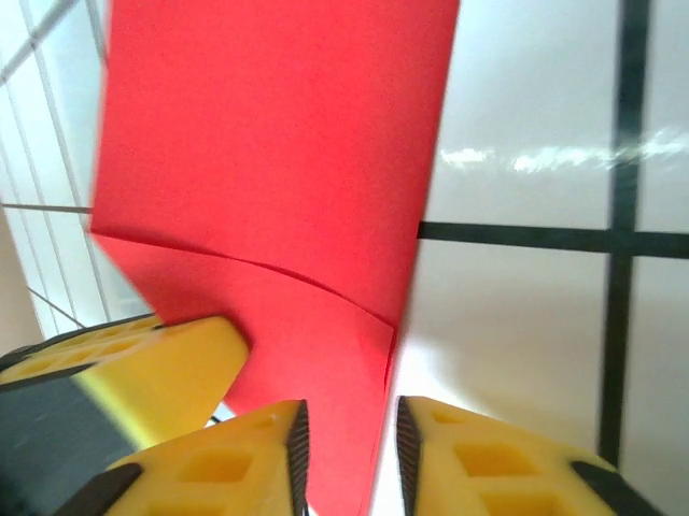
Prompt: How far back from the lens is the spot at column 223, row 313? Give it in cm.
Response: Approximately 13.7 cm.

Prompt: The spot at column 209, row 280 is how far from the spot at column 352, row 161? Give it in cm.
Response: Around 6.6 cm, point to point.

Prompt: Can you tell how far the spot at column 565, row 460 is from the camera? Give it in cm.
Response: Estimated at 6.2 cm.

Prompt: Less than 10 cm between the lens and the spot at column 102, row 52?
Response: no

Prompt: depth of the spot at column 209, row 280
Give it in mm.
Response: Roughly 137 mm.

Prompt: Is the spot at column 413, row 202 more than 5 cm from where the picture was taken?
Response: yes

